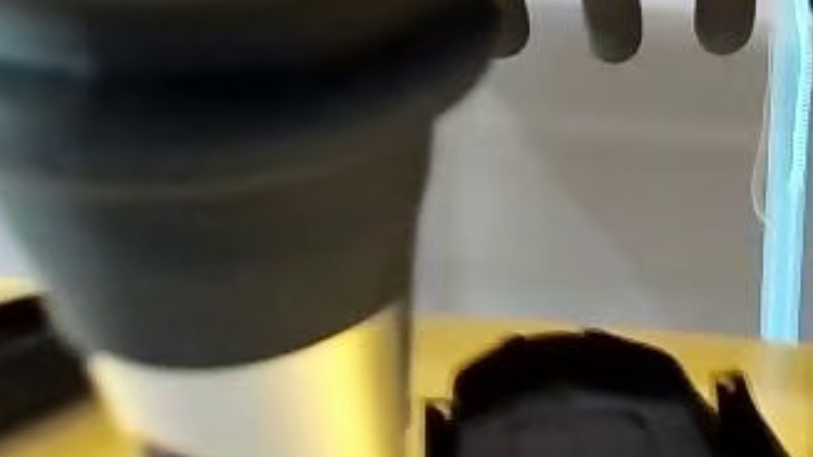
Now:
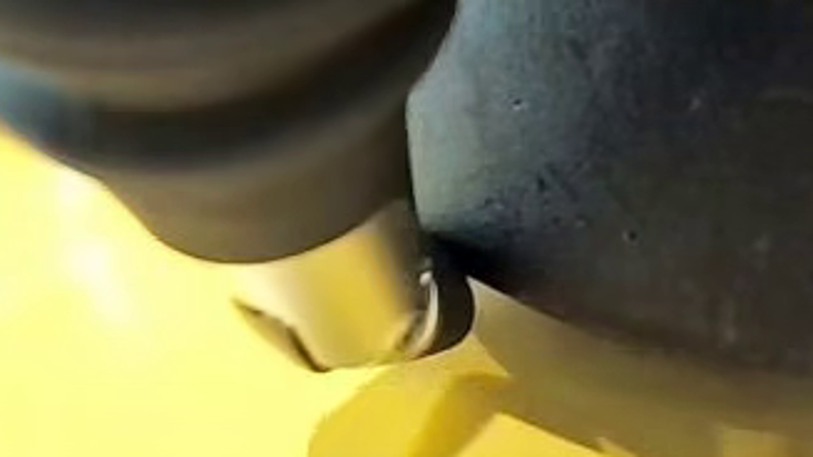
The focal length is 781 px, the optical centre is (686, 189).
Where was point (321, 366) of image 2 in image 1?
on the gripper
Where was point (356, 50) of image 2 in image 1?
on the gripper
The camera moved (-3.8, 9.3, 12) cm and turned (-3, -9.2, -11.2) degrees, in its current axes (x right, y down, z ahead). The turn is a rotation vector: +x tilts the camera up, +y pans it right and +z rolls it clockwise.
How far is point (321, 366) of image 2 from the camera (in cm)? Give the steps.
Same point in image 1: it moves with the camera, so can't triangulate
Depth by eye ~ 10.7 cm
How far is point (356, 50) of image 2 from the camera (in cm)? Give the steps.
Same point in image 1: it moves with the camera, so can't triangulate
Depth by eye ~ 6.5 cm
